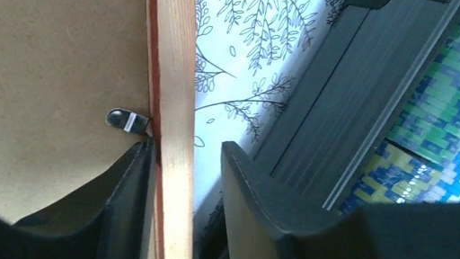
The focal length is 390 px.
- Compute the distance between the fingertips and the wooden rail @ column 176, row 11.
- 2.0 inches
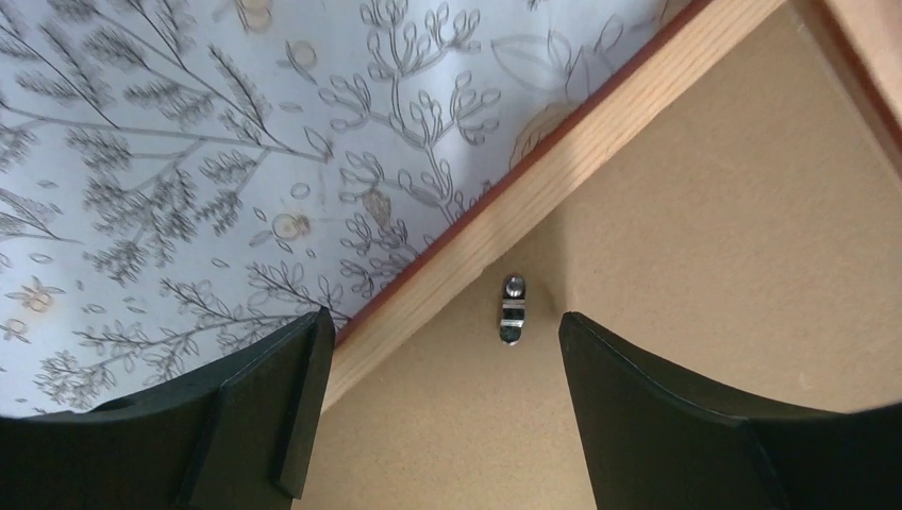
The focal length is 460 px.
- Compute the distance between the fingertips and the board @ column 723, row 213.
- 3.8 inches
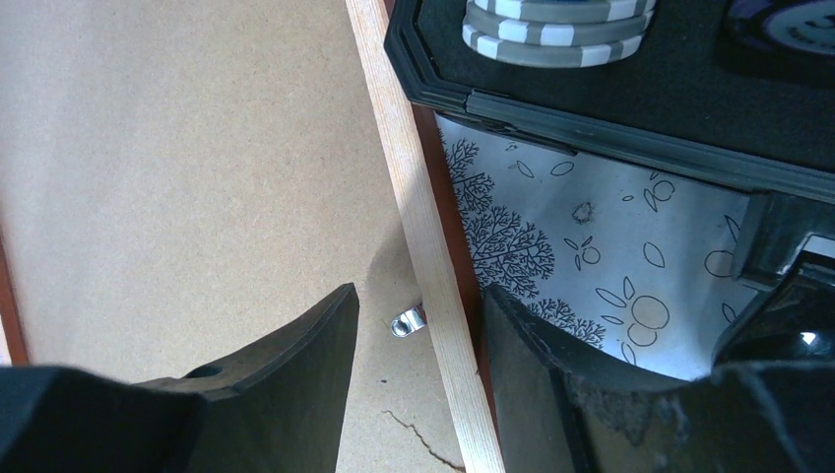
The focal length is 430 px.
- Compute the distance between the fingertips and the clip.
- 0.5 inches
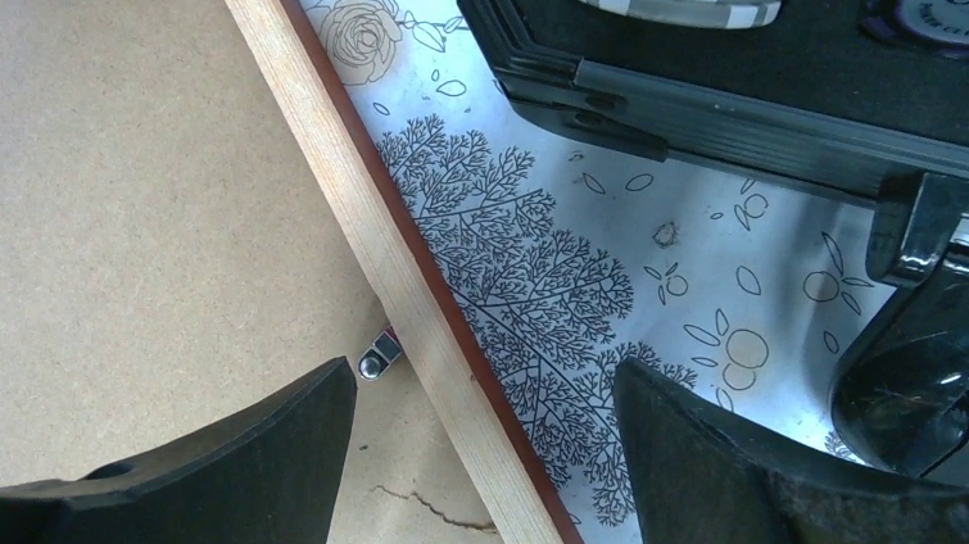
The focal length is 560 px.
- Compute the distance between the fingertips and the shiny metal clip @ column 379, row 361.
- 1.2 inches
